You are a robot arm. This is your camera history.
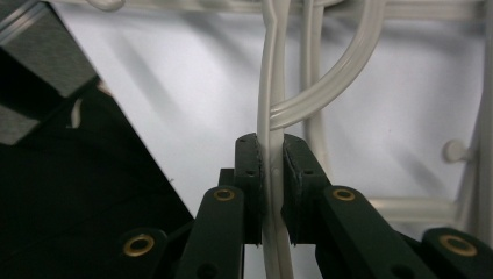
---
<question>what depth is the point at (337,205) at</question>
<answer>6.5 cm</answer>
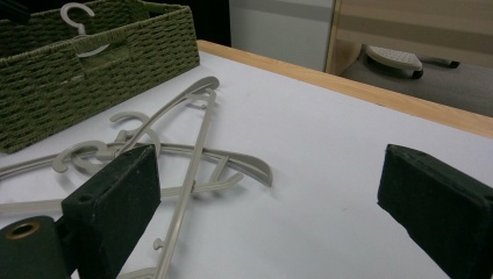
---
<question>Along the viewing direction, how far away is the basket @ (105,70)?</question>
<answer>41.9 cm</answer>
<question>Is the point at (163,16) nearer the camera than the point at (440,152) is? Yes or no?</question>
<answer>no</answer>
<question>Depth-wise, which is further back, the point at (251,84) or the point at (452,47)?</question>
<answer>the point at (452,47)</answer>
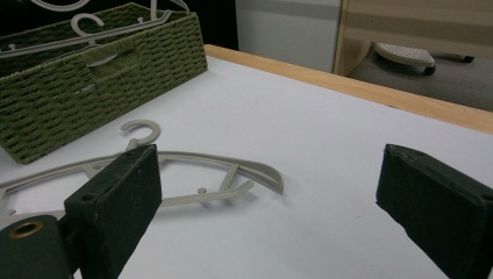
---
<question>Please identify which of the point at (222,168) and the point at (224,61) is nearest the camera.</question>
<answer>the point at (222,168)</answer>
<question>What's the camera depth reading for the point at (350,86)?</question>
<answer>49.1 cm</answer>
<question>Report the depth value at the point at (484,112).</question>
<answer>39.9 cm</answer>
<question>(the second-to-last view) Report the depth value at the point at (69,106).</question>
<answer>39.8 cm</answer>
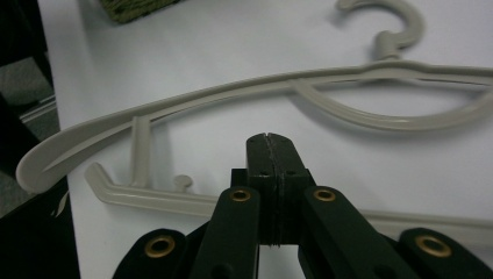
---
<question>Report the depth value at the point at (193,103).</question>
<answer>17.0 cm</answer>
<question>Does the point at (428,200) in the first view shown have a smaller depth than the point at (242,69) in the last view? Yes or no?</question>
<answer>yes</answer>
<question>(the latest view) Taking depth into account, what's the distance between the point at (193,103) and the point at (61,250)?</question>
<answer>17.4 cm</answer>
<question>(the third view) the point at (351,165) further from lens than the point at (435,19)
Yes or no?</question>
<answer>no</answer>
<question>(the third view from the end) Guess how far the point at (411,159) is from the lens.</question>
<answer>8.1 cm</answer>
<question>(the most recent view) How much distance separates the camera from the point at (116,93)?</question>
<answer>19.3 cm</answer>
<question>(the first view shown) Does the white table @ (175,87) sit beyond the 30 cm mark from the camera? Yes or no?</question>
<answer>no</answer>
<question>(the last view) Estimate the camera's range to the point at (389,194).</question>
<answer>12.9 cm</answer>
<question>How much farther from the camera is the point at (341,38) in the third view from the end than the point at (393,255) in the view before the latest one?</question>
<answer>118.2 cm</answer>
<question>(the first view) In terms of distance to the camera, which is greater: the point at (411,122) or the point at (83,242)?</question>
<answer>the point at (83,242)</answer>
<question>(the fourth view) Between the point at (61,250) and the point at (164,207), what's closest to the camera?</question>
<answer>the point at (164,207)</answer>
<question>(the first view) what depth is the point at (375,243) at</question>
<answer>5.3 cm</answer>
